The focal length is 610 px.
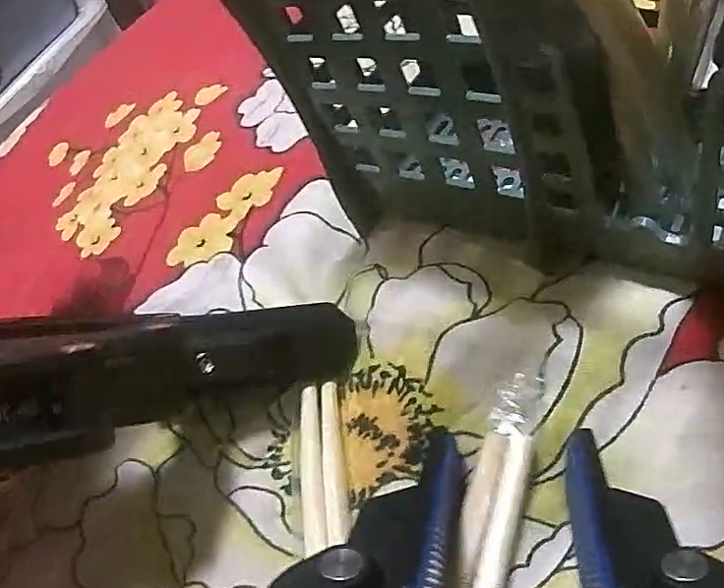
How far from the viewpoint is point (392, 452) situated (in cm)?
12.8

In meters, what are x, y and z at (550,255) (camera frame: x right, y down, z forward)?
(0.045, -0.009, 0.140)

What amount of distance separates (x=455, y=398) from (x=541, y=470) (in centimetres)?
2.5

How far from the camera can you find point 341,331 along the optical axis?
0.144 meters

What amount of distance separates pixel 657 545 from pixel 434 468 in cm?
4.4

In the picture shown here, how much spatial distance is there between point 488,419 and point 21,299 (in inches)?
8.62

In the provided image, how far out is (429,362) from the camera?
0.136 metres

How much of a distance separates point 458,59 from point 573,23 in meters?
0.024

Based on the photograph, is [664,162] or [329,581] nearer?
[329,581]

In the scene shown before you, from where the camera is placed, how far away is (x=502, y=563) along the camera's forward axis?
10.1 cm

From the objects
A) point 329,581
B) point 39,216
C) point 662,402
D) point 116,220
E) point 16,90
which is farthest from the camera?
point 16,90

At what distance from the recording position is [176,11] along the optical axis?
15.16 inches

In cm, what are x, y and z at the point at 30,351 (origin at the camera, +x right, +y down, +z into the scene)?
(-6.1, 1.0, 9.7)

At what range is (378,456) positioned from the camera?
129 millimetres

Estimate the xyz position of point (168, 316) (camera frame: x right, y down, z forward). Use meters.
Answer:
(-0.047, 0.005, 0.141)

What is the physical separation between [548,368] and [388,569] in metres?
0.059

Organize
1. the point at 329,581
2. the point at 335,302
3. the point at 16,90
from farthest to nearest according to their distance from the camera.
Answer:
1. the point at 16,90
2. the point at 335,302
3. the point at 329,581

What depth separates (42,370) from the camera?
96mm

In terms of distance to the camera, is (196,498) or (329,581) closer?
(329,581)

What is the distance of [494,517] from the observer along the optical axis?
4.16 inches

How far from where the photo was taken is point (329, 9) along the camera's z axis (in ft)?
0.376

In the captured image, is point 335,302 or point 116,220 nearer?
point 335,302

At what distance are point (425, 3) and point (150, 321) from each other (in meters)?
0.090
